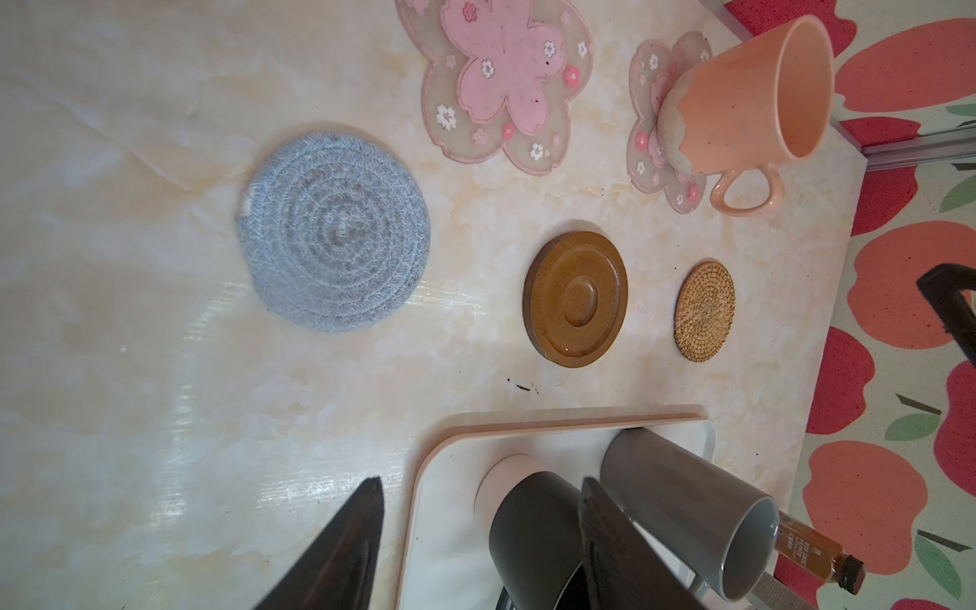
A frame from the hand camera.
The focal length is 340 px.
in-hand camera vertical offset from the tool axis to the grey coaster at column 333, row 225: up 3.4 cm
finger-to-brown disc at column 574, row 297 gap: 21.9 cm
hand-cam up/down offset from the tool axis to the mug at column 743, row 115: up 8.8 cm
lateral correction for the grey coaster: left
the mug at column 743, row 115 L-R distance from jaws: right 19.5 cm
approach-axis distance from fingertips to the grey coaster: 13.5 cm
